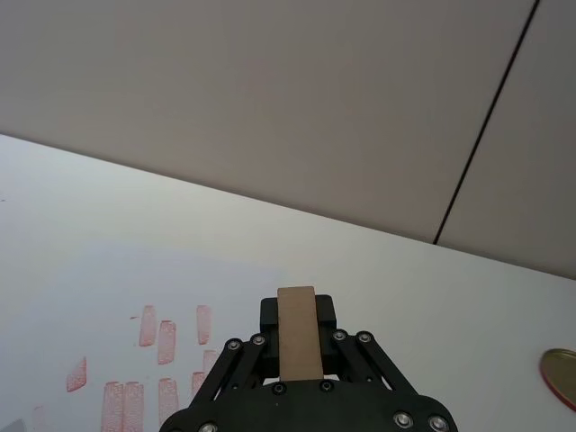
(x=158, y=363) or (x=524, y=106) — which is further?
(x=524, y=106)

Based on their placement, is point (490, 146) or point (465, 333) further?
point (490, 146)

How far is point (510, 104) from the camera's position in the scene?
0.353 metres

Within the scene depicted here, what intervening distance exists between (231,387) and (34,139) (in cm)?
57.3

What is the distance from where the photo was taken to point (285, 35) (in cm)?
36.9

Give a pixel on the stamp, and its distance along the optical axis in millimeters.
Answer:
(299, 334), 146 millimeters

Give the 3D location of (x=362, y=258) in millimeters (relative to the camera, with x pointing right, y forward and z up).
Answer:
(89, 419, -50)

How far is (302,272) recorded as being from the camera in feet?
1.270

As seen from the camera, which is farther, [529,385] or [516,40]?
[516,40]

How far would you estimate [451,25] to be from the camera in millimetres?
331

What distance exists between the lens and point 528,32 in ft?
1.050

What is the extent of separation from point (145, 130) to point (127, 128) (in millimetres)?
28

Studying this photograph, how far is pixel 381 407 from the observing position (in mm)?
100

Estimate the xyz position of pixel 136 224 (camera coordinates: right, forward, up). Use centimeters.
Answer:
(-17.7, 41.6, -1.0)

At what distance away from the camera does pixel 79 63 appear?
44.4 centimetres

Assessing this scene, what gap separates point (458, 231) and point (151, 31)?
43.5 centimetres

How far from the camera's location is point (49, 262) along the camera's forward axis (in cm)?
35.0

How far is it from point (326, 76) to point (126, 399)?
0.348 metres
